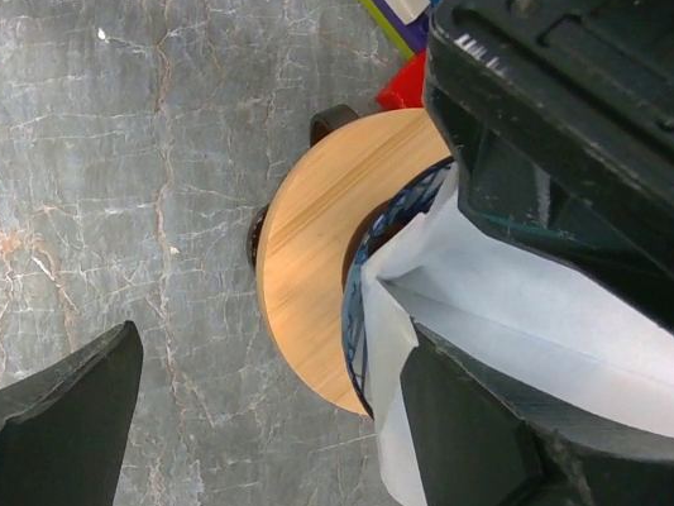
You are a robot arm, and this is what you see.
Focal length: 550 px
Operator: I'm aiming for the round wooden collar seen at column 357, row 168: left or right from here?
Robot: right
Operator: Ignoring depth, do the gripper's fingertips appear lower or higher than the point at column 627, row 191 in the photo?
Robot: lower
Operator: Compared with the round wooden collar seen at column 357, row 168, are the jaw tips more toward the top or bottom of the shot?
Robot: bottom
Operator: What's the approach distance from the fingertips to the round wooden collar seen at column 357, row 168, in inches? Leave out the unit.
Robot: 2.8
